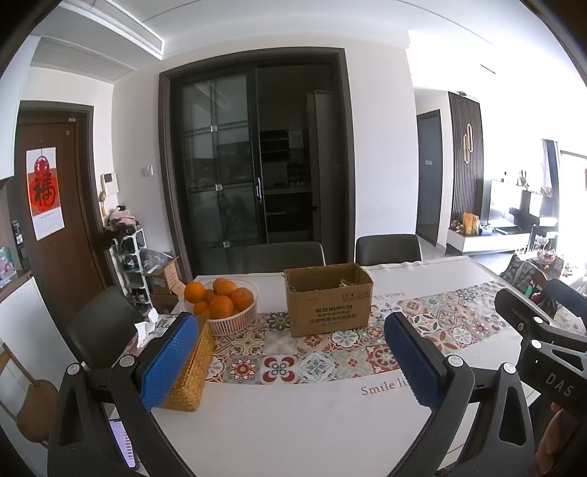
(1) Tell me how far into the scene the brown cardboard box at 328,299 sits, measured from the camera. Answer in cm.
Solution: approx. 56.5 cm
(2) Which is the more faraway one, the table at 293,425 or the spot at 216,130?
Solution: the spot at 216,130
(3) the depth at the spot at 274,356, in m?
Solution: approx. 0.545 m
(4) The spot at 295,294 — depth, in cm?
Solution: approx. 55.3 cm
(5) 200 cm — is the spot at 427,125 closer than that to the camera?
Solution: no
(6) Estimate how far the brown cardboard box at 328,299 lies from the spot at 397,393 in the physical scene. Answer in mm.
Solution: approx. 299 mm
